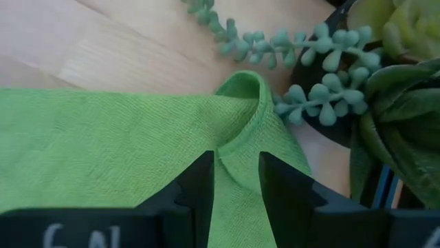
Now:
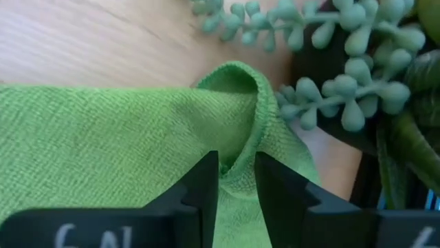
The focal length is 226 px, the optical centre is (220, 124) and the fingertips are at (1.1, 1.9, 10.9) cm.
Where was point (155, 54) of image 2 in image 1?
[186, 70]
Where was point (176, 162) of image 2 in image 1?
[198, 149]
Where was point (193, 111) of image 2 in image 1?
[212, 111]
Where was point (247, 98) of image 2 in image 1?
[253, 101]
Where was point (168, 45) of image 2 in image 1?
[195, 65]
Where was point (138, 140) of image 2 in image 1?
[171, 133]
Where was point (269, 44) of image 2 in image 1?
[271, 63]
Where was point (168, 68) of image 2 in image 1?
[194, 81]
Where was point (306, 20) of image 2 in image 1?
[297, 45]
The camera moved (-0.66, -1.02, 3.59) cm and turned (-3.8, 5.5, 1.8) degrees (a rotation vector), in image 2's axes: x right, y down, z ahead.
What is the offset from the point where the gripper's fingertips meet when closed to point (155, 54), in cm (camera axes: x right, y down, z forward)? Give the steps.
Match in image 1: (186, 70)
Lens distortion: small
Corrected for the turn = (186, 70) rotated by (3.8, -5.5, -1.8) degrees = (161, 54)
Shift in x = 161 − 155 = 6 px, too small to triangulate
Depth by eye ≈ 11.2 cm
Right of the camera = (x − centre x) × depth / focal length = (155 − 220) × 11.2 / 226 = -3.2 cm
Down from the camera = (y − centre y) × depth / focal length = (54 − 124) × 11.2 / 226 = -3.5 cm
Offset = (right, down, depth) − fingertips = (-3.2, -3.5, 11.2) − (1.1, 1.9, 10.9) = (-4.3, -5.4, 0.3) cm
If I closed now, would that point be between the fingertips? no
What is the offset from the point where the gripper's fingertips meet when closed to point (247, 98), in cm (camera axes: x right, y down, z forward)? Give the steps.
Match in image 1: (253, 101)
Lens distortion: small
Corrected for the turn = (253, 101) rotated by (3.8, -5.5, -1.8) degrees = (230, 85)
Shift in x = 230 − 247 = -17 px
Pixels from centre = 230 − 220 = 10 px
Depth = (focal length × move right − pixels from centre × move ahead) / shift = (226 × (-0.66) − 10 × 3.59) / (-17) = (-149.16 − 35.9) / (-17) = -185.06 / (-17) = 10.9 cm
Right of the camera = (x − centre x) × depth / focal length = (247 − 220) × 10.9 / 226 = 1.3 cm
Down from the camera = (y − centre y) × depth / focal length = (98 − 124) × 10.9 / 226 = -1.3 cm
Offset = (right, down, depth) − fingertips = (1.3, -1.3, 10.9) − (1.1, 1.9, 10.9) = (0.2, -3.2, 0.0) cm
If I closed now, would that point be between the fingertips? no
